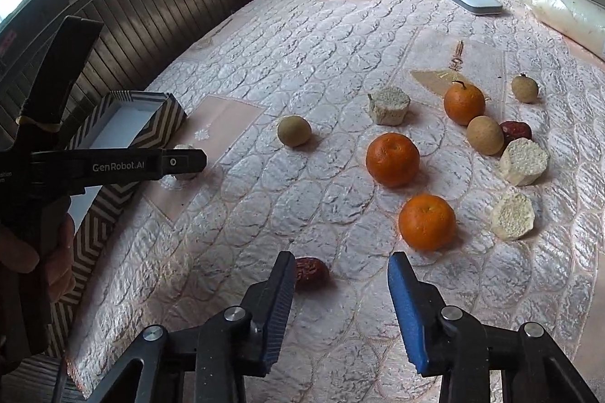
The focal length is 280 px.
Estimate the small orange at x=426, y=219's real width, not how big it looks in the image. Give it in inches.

1.3 in.

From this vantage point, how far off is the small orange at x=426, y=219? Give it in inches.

5.6 in.

